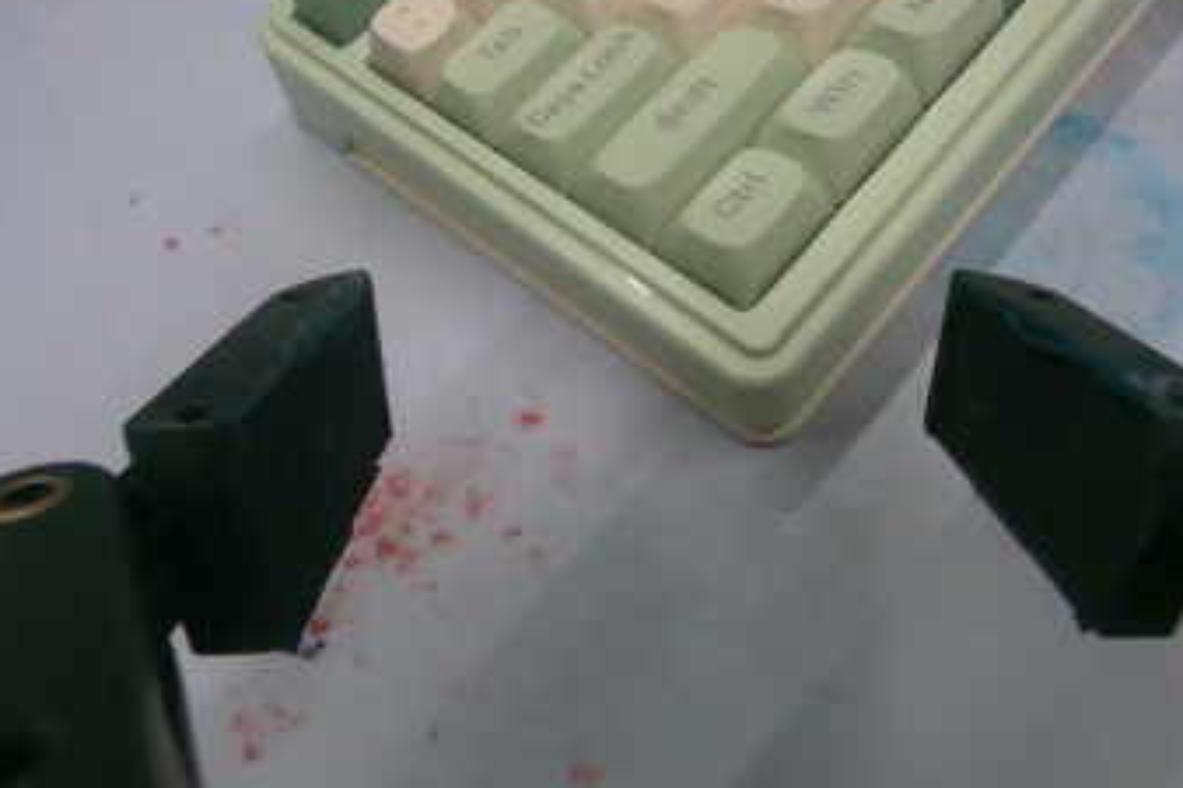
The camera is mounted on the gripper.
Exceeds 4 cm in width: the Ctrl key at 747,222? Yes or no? no
